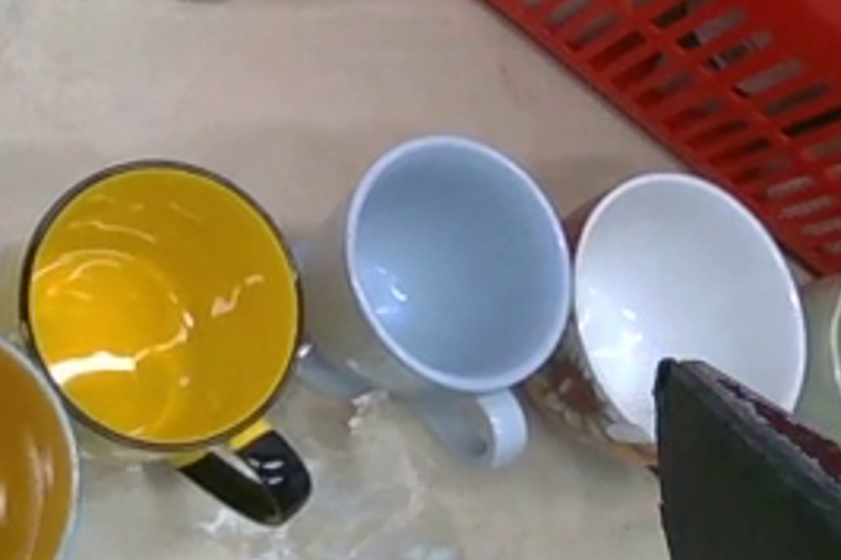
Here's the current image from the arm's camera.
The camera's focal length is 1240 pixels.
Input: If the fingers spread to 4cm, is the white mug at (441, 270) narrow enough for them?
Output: no
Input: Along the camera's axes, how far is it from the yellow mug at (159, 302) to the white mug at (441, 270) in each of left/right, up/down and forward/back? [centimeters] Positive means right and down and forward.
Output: +10.0, -0.9, +2.4
